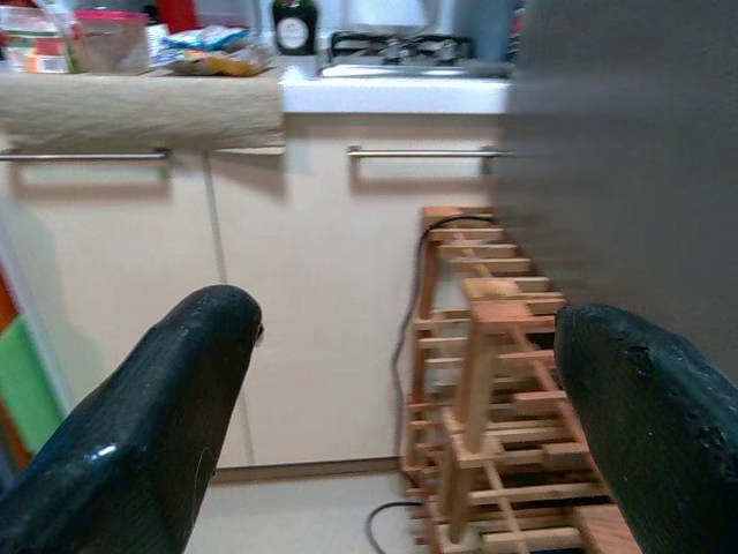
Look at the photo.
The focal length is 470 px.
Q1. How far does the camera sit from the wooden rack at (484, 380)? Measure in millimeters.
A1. around 484mm

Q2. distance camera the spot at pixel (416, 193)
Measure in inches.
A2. around 26.3in

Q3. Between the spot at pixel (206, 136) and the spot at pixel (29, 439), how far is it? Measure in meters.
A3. around 0.572m

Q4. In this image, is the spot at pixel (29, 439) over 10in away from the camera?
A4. yes

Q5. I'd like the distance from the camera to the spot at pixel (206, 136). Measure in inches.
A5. around 23.0in

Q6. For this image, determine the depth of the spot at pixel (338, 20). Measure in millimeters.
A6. around 975mm

